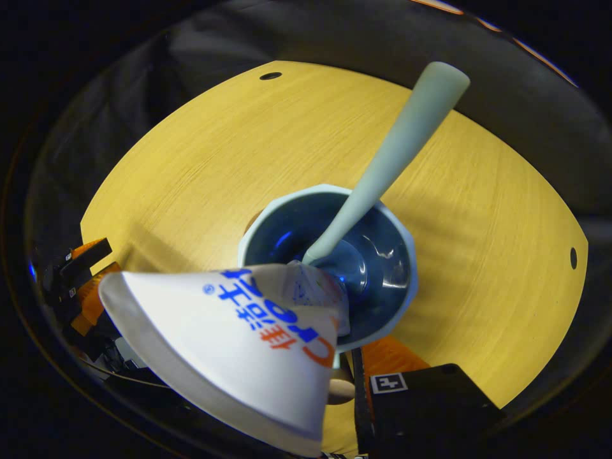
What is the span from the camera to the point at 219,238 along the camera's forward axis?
0.743 ft

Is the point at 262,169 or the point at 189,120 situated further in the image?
the point at 189,120

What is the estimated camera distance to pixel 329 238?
0.095 m

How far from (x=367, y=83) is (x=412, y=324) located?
496mm

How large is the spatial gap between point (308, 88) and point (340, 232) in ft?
1.308

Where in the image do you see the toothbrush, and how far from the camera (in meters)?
(394, 150), 0.050 meters

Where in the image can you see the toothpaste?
(232, 344)

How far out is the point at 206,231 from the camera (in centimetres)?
23.2

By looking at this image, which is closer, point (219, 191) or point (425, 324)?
point (425, 324)

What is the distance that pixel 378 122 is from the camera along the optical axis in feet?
0.871

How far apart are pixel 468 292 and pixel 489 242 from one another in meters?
0.083

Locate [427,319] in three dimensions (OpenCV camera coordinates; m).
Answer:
(0.123, 0.108, 0.166)

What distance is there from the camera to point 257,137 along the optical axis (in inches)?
10.85

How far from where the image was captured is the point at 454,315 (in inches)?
6.32

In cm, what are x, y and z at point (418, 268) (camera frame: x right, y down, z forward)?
(11.7, 4.7, 18.7)

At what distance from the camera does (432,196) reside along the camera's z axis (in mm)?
212

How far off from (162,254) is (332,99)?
0.390 meters

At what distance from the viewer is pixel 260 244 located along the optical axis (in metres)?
0.096

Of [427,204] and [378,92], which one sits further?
[378,92]
